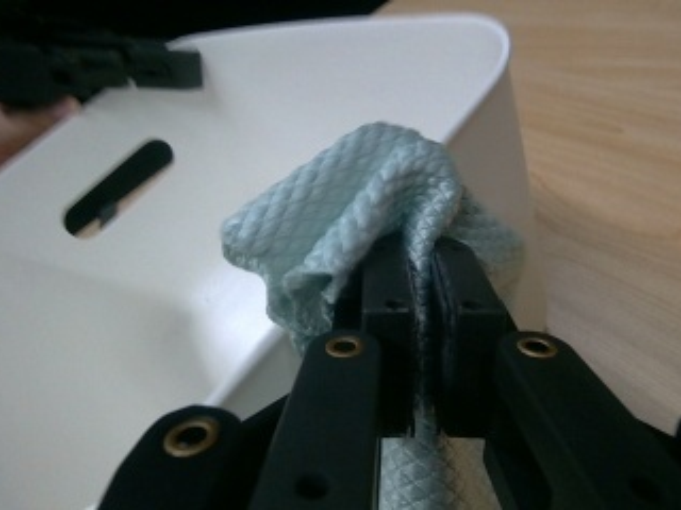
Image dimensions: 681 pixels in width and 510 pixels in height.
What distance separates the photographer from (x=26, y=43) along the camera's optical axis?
0.26 meters

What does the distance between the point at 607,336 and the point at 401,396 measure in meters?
0.17

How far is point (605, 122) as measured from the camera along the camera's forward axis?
0.975 ft

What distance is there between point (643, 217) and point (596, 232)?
0.03m

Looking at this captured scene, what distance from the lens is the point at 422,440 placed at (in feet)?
0.28

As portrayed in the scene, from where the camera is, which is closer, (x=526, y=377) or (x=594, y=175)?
(x=526, y=377)

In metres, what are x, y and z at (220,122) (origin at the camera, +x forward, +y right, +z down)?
(0.313, -0.080, -0.089)

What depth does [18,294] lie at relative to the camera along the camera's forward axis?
0.866ft

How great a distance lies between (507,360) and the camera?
0.07 metres

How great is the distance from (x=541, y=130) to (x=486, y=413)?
29.3 centimetres

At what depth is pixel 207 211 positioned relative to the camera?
0.34m

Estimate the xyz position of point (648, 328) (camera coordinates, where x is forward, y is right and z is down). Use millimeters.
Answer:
(203, 141, 34)

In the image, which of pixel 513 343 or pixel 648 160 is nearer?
pixel 513 343

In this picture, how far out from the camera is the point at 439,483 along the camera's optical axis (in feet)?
0.27

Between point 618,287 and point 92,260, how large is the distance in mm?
309

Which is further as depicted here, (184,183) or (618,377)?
(184,183)

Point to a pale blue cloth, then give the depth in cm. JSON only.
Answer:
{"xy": [375, 200], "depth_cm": 9.7}

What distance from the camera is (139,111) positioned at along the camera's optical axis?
0.963 ft
